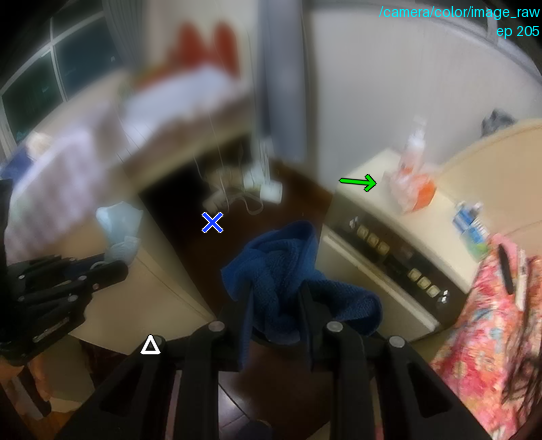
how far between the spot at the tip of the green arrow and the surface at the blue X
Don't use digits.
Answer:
seventy-nine centimetres
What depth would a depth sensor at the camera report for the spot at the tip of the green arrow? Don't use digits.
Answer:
forty-seven centimetres
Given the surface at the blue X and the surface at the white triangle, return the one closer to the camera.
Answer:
the surface at the white triangle
